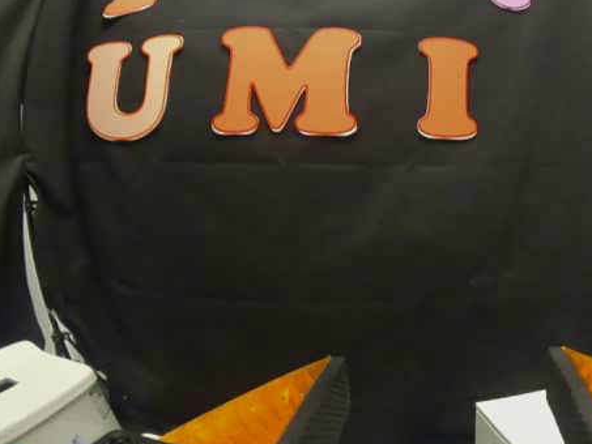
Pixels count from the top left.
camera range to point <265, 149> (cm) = 117.0
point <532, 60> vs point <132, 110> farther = point <132, 110>
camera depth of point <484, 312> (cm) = 117.6
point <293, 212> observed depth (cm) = 119.5
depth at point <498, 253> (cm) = 113.8
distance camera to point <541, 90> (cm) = 103.9
